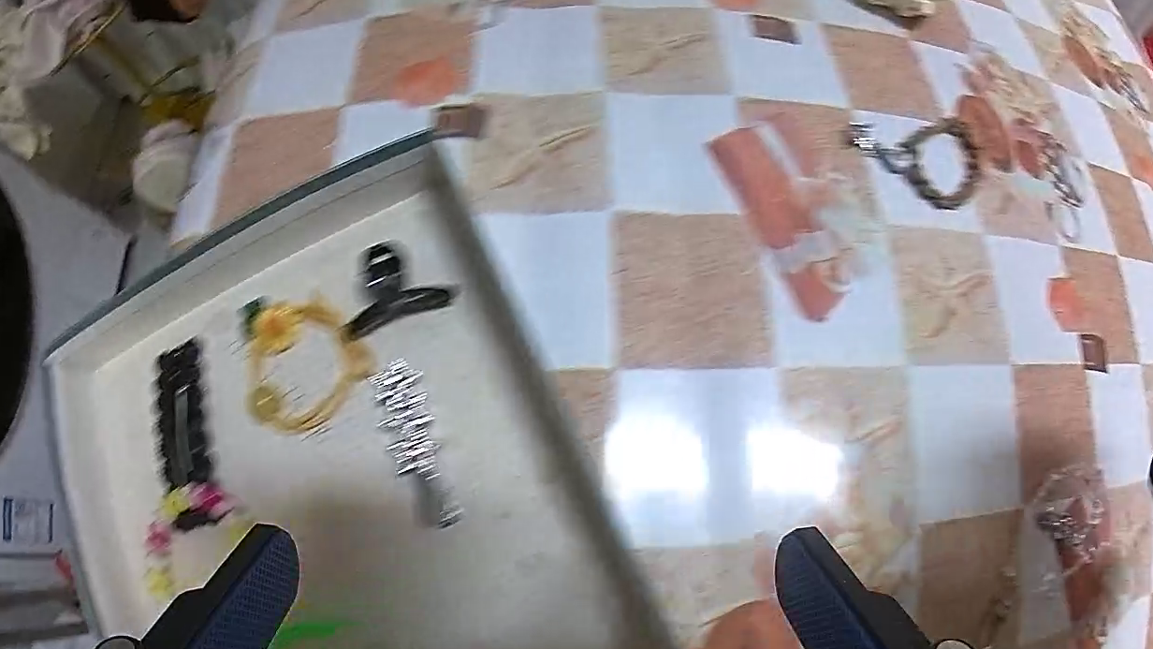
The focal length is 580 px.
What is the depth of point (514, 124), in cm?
24.7
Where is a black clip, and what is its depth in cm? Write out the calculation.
Pixel: (386, 293)
Edge pixels: (375, 244), (402, 315)
Apparent size = sqrt((402 - 375)^2 + (315 - 244)^2) = 76 px
True size ≈ 2.8 cm
Distance from the camera = focal length * true size / apparent size = 580 * 2.8 / 76 = 21.4 cm
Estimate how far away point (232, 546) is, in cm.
20.2
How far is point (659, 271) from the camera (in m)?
0.226
